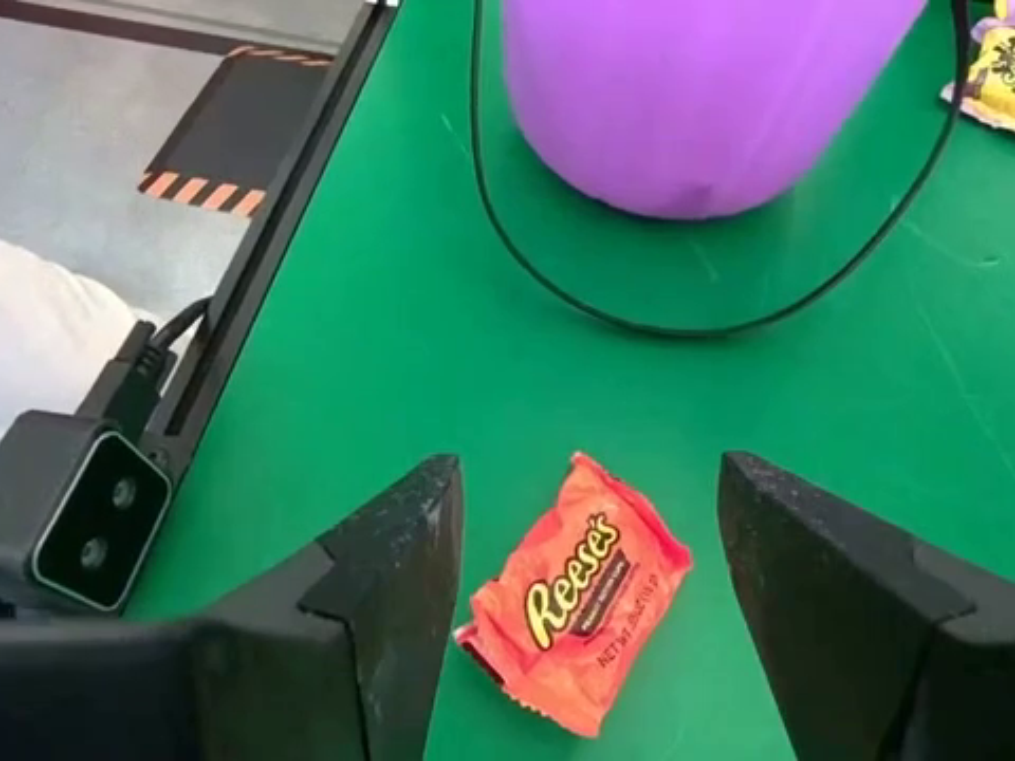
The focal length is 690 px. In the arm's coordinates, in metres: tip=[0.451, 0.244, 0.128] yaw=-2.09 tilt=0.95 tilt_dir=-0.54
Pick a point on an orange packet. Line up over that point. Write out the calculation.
Orange packet: pixel (569, 611)
Where the gripper would land: (546, 642)
Error right in the picture: about 0.008 m
Error up in the picture: about 0.009 m
Picture right, in the arm's axes = (cos(yaw), sin(yaw)) = (cos(-2.09), sin(-2.09)) = (-0.496, -0.868)
Picture up, in the arm's axes = (-sin(yaw), cos(yaw)) = (0.868, -0.496)
Move = error right * picture right + error up * picture up = 0.008 * (-0.496, -0.868) + 0.009 * (0.868, -0.496) = (0.004, -0.011) m
Goal = tip + move = (0.451, 0.244) + (0.004, -0.011) = (0.455, 0.233) m
Distance to move = sqrt(0.004^2 + (-0.011)^2) = 0.012 m
Lined up before the move (within 0.02 m)? 0.012 < 0.02, so yes
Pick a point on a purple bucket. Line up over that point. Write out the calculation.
Purple bucket: pixel (686, 98)
Where the gripper would land: (546, 642)
Error right in the picture: about 0.046 m
Error up in the picture: about 0.161 m
Picture right, in the arm's axes = (cos(yaw), sin(yaw)) = (cos(-2.09), sin(-2.09)) = (-0.496, -0.868)
Picture up, in the arm's axes = (-sin(yaw), cos(yaw)) = (0.868, -0.496)
Move = error right * picture right + error up * picture up = 0.046 * (-0.496, -0.868) + 0.161 * (0.868, -0.496) = (0.117, -0.120) m
Goal = tip + move = (0.451, 0.244) + (0.117, -0.120) = (0.568, 0.124) m
Distance to move = sqrt(0.117^2 + (-0.120)^2) = 0.168 m
Lined up before the move (within 0.02 m)? 0.168 >= 0.02, so no
